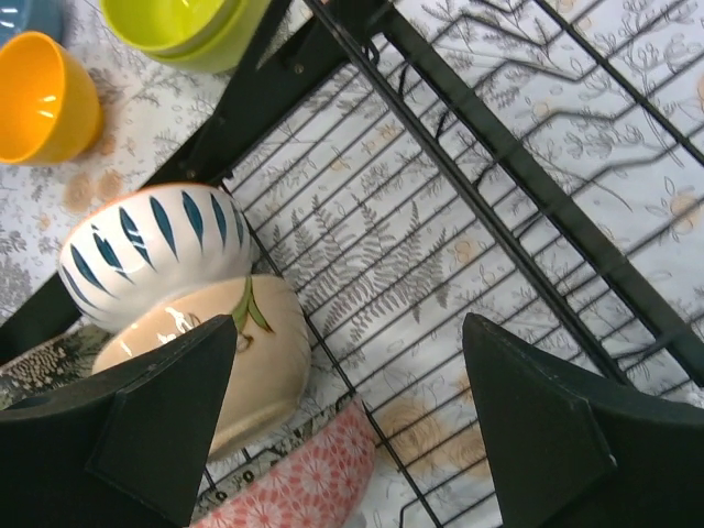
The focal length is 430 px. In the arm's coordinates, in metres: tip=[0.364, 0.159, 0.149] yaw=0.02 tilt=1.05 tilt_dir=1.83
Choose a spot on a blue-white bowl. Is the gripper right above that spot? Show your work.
Blue-white bowl: pixel (162, 242)
Where the gripper would land: (431, 324)
Error right in the picture ~ -0.114 m
Error up in the picture ~ 0.042 m
Picture right, in the arm's axes = (cos(yaw), sin(yaw)) = (cos(0.02), sin(0.02)) = (1.000, 0.020)
Picture up, in the arm's axes = (-sin(yaw), cos(yaw)) = (-0.020, 1.000)
Move = error right * picture right + error up * picture up = -0.114 * (1.000, 0.020) + 0.042 * (-0.020, 1.000) = (-0.115, 0.040) m
Goal = tip + move = (0.364, 0.159) + (-0.115, 0.040) = (0.249, 0.199) m
Length of the move = sqrt((-0.115)**2 + 0.040**2) = 0.122 m
Lined up (within 0.02 m)? 0.122 >= 0.02, so no
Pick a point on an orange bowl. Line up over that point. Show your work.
Orange bowl: pixel (37, 114)
Where the gripper would land: (431, 324)
Error right in the picture ~ -0.347 m
Error up in the picture ~ 0.190 m
Picture right, in the arm's axes = (cos(yaw), sin(yaw)) = (cos(0.02), sin(0.02)) = (1.000, 0.020)
Picture up, in the arm's axes = (-sin(yaw), cos(yaw)) = (-0.020, 1.000)
Move = error right * picture right + error up * picture up = -0.347 * (1.000, 0.020) + 0.190 * (-0.020, 1.000) = (-0.351, 0.183) m
Goal = tip + move = (0.364, 0.159) + (-0.351, 0.183) = (0.013, 0.342) m
Length of the move = sqrt((-0.351)**2 + 0.183**2) = 0.396 m
Lined up to begin with (within 0.02 m)? 0.396 >= 0.02, so no
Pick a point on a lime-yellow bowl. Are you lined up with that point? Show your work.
Lime-yellow bowl: pixel (221, 54)
Where the gripper would land: (431, 324)
Error right in the picture ~ -0.127 m
Error up in the picture ~ 0.184 m
Picture right, in the arm's axes = (cos(yaw), sin(yaw)) = (cos(0.02), sin(0.02)) = (1.000, 0.020)
Picture up, in the arm's axes = (-sin(yaw), cos(yaw)) = (-0.020, 1.000)
Move = error right * picture right + error up * picture up = -0.127 * (1.000, 0.020) + 0.184 * (-0.020, 1.000) = (-0.131, 0.181) m
Goal = tip + move = (0.364, 0.159) + (-0.131, 0.181) = (0.233, 0.340) m
Length of the move = sqrt((-0.131)**2 + 0.181**2) = 0.223 m
Lined up (within 0.02 m)? 0.223 >= 0.02, so no
